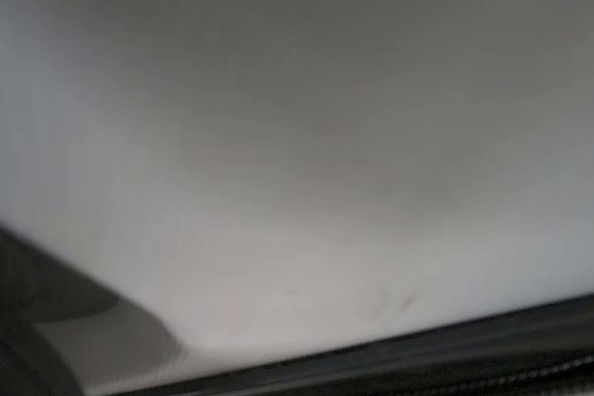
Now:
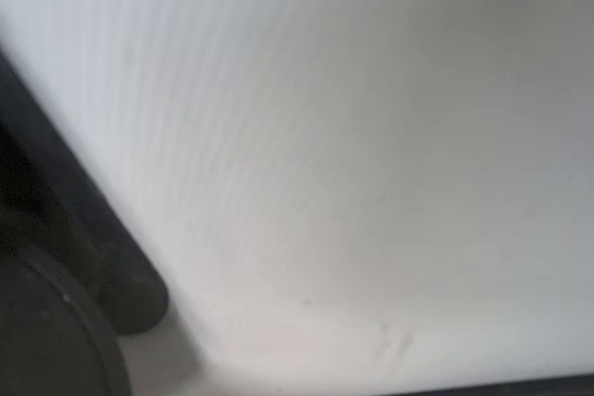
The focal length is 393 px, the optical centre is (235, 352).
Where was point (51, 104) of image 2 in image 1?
moved
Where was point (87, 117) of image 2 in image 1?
moved
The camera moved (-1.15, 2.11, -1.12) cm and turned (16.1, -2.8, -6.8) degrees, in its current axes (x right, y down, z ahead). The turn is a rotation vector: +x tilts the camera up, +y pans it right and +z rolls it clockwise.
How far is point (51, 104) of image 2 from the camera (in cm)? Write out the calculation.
In image 1: it moved, so can't triangulate
Depth by eye ≈ 4.7 cm
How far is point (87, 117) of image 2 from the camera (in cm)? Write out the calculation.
In image 1: it moved, so can't triangulate
Depth by eye ≈ 4.6 cm
